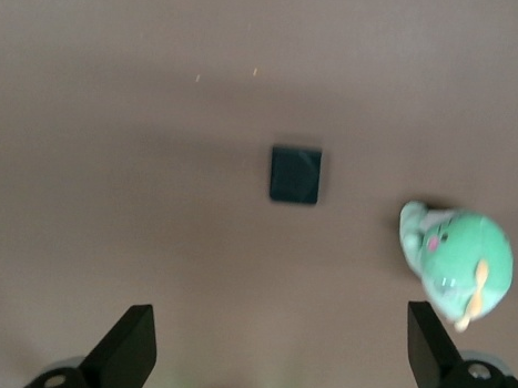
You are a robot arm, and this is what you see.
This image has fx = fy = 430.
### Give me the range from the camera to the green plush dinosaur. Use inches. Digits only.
18.5

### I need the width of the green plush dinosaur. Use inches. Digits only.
4.2

